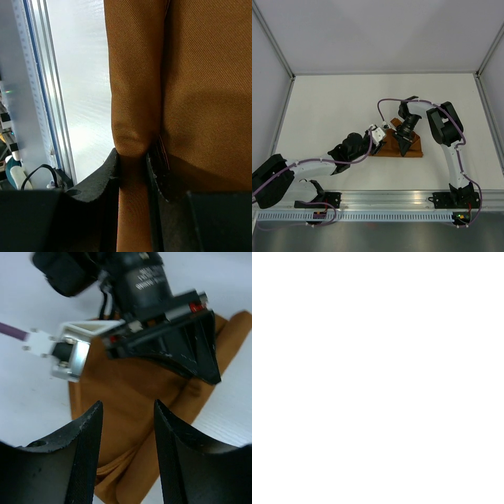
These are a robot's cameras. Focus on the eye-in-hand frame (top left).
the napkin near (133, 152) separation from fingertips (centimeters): 2.1
